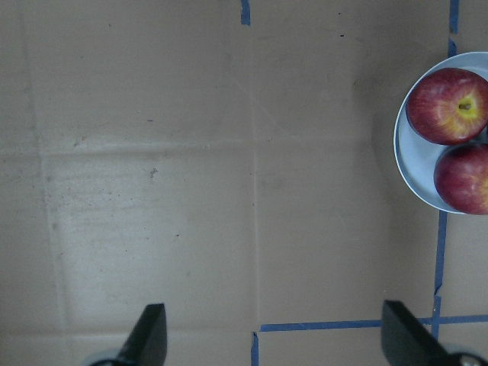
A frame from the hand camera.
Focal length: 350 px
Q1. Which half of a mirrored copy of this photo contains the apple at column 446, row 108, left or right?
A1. left

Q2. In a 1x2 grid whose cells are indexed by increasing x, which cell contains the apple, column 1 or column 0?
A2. column 1

